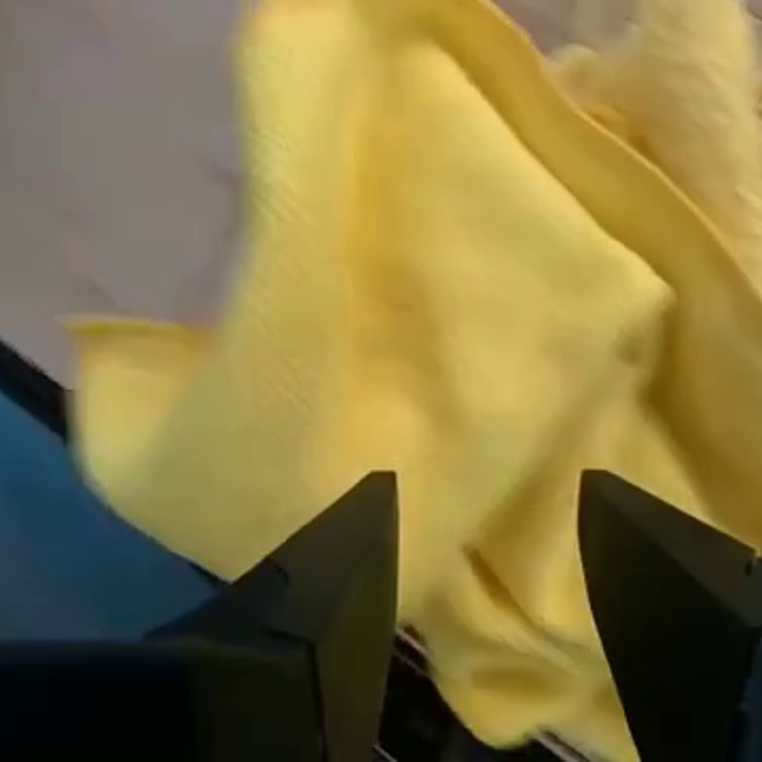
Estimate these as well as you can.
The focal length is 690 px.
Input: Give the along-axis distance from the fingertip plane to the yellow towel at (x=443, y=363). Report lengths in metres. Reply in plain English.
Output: Looks like 0.053 metres.
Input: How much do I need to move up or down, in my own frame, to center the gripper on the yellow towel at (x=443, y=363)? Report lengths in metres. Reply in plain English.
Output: You need 0.005 metres up.
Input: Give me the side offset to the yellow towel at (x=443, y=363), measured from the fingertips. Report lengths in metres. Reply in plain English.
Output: It's 0.007 metres to the left.
